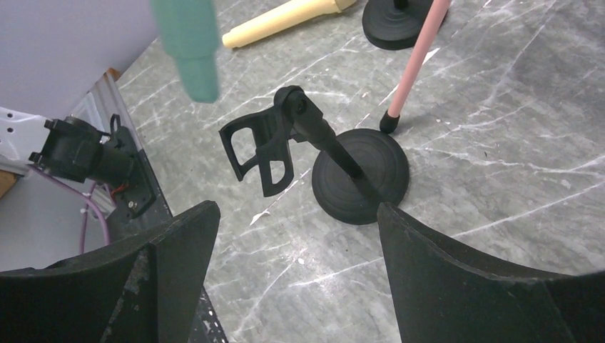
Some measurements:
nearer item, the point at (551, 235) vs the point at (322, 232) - The point at (551, 235).
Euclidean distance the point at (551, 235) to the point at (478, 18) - 25.9 cm.
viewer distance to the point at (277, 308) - 36.1 cm.
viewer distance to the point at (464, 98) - 34.7 cm.
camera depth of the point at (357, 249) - 34.4 cm.
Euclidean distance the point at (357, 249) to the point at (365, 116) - 16.5 cm.
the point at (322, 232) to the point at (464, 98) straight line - 22.2 cm.
